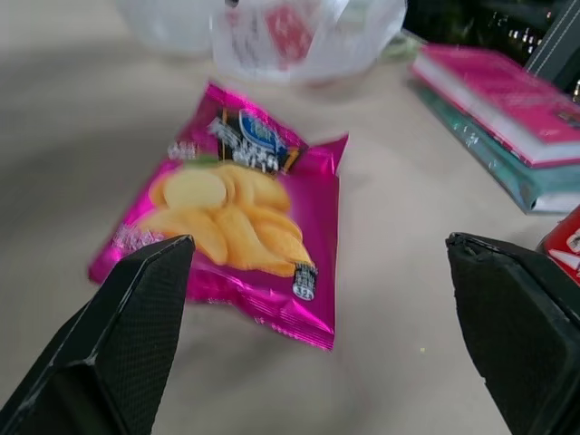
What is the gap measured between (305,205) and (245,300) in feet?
0.269

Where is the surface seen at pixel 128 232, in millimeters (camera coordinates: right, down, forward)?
(-86, 8, 196)

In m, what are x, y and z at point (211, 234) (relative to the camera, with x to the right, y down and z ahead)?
(-0.041, 0.009, 0.200)

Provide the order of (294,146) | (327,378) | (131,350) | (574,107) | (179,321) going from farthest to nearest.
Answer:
(574,107), (294,146), (327,378), (179,321), (131,350)

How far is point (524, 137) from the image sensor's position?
0.350 meters

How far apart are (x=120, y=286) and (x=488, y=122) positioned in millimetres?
415

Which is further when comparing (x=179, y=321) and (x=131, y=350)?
(x=179, y=321)

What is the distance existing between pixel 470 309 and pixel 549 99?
454mm

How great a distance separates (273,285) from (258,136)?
0.131m

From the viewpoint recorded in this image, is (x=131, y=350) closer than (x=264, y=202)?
Yes

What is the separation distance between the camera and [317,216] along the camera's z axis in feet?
0.784

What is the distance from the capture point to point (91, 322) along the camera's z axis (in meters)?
0.061

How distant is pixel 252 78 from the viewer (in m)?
0.406

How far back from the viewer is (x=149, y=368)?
71 mm

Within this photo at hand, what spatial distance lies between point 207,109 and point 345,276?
16.5cm

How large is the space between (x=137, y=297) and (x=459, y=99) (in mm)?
440

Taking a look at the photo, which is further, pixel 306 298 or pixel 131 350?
pixel 306 298

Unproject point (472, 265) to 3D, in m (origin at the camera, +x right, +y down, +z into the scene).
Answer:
(0.045, 0.012, 0.085)

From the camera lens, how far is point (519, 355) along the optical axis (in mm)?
68

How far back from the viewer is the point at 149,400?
0.232 ft

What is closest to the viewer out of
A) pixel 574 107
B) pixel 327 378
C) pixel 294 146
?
pixel 327 378

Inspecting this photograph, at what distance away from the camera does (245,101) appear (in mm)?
297

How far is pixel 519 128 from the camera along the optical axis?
35.3cm
